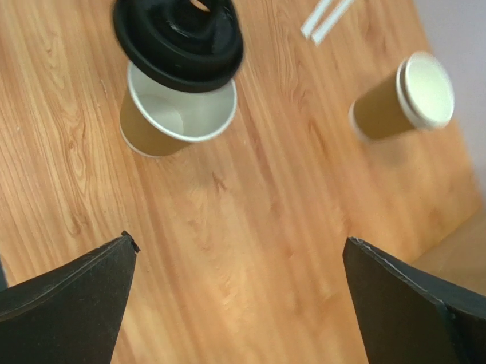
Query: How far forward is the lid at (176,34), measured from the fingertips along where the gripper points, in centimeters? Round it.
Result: About 13 centimeters.
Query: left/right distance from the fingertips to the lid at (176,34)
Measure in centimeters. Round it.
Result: Left 4 centimeters.
